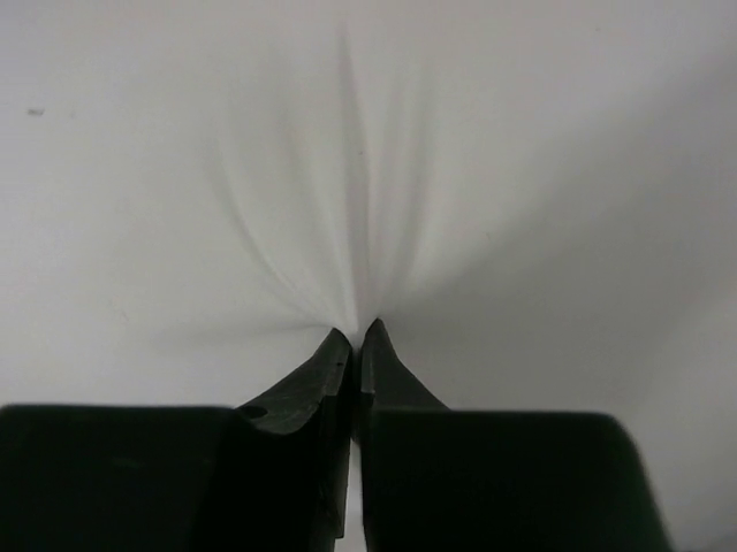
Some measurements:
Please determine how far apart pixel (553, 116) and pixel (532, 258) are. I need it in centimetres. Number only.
6.4
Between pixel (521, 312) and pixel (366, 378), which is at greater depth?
pixel (521, 312)
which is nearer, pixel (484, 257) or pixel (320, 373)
pixel (320, 373)
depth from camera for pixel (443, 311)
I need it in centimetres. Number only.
21.8
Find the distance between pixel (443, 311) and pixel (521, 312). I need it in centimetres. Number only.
3.8
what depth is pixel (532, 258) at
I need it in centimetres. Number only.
21.4
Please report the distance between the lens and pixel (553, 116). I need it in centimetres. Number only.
19.9
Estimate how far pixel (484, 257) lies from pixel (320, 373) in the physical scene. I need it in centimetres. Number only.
13.3
